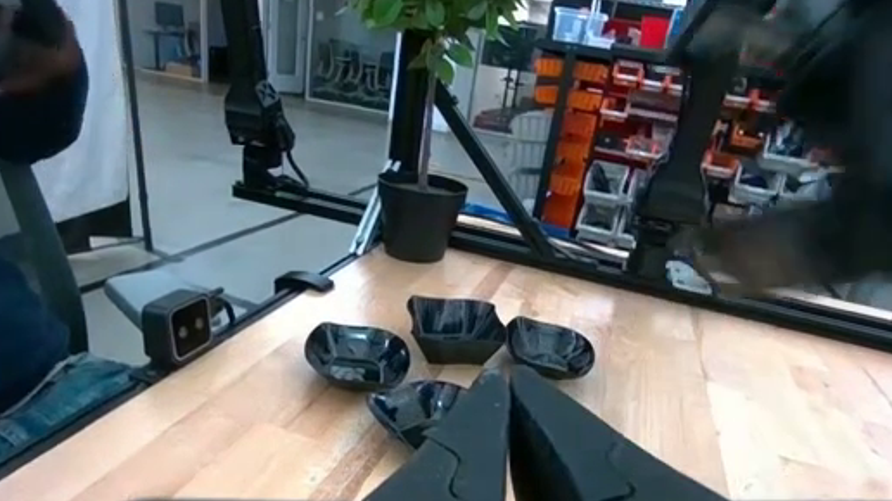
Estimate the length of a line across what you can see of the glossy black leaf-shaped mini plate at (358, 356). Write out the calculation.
Physical size: about 8.5 cm
Edges: (304, 352), (409, 363)
Size in the image = sqrt((409 - 304)^2 + (363 - 352)^2) = 106 px
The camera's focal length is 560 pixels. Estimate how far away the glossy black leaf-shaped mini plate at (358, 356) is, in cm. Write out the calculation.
Distance from the camera = focal length * physical size / size in the image = 560 * 8.5 / 106 = 44.9 cm
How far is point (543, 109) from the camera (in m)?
3.06
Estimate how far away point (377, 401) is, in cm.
39.8
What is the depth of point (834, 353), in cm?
66.3
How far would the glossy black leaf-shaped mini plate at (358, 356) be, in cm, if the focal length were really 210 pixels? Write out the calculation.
Distance from the camera = focal length * physical size / size in the image = 210 * 8.5 / 106 = 16.8 cm
